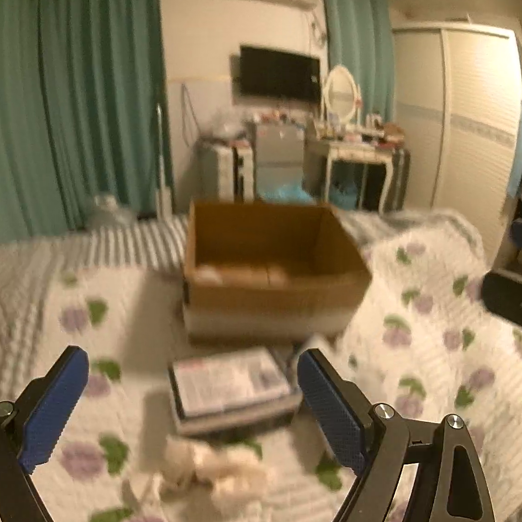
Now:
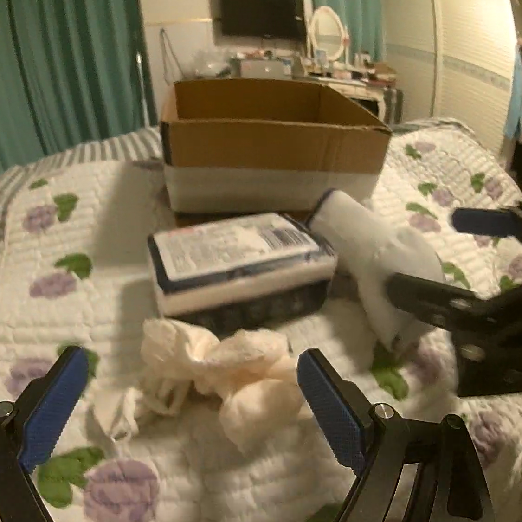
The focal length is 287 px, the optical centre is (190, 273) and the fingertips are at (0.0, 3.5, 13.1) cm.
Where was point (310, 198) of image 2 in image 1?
[297, 329]
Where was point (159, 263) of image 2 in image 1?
[177, 394]
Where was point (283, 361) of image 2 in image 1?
[253, 465]
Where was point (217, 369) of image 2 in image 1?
[211, 471]
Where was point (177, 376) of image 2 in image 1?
[186, 470]
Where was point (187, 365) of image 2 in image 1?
[192, 465]
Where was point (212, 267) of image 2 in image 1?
[213, 403]
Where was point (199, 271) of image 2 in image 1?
[204, 407]
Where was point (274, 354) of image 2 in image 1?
[245, 466]
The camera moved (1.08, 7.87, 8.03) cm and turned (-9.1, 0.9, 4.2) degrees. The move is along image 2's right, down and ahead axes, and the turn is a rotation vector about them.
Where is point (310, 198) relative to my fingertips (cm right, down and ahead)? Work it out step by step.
Same point in image 1: (297, 329)
Lens distortion: too large to triangulate
Depth ≈ 24.8 cm
Right of the camera ≈ 11.3 cm
Down from the camera ≈ -7.0 cm
Offset = (right, down, depth) - fingertips = (11.3, -7.0, 24.8) - (0.0, 3.5, 13.1) = (11.3, -10.5, 11.7) cm
Is that point where the fingertips would close? no
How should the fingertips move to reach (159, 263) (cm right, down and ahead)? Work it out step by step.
Same point in image 1: (177, 394)
Lens distortion: too large to triangulate
Depth ≈ 17.2 cm
Right of the camera = (x - centre x) * depth / focal length = (159 - 190) * 17.2 / 287 = -1.9 cm
Down from the camera = (y - centre y) * depth / focal length = (263 - 273) * 17.2 / 287 = -0.6 cm
Offset = (right, down, depth) - fingertips = (-1.9, -0.6, 17.2) - (0.0, 3.5, 13.1) = (-1.9, -4.1, 4.1) cm
Is that point where the fingertips would close? no
